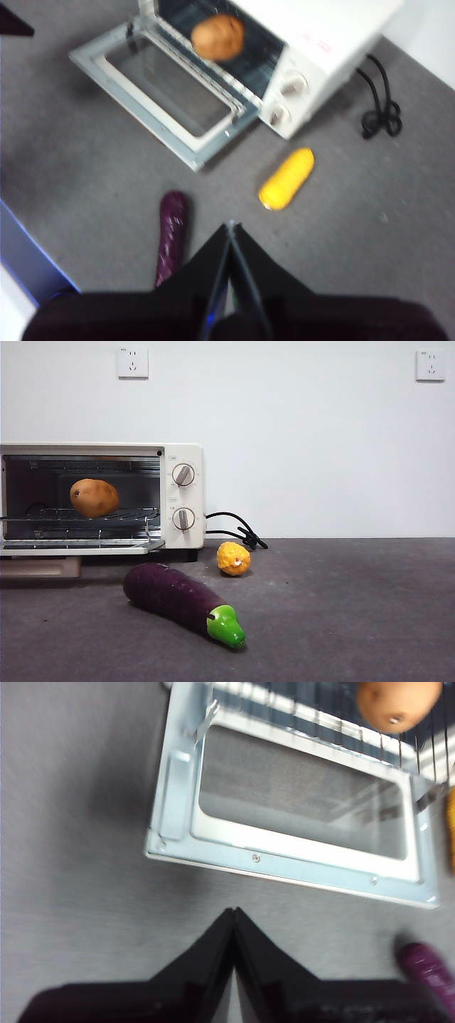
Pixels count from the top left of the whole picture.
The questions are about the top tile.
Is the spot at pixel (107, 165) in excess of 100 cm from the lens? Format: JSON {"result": false}
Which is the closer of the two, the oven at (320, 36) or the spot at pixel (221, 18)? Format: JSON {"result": "oven at (320, 36)"}
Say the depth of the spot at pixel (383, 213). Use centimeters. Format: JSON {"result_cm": 54.8}
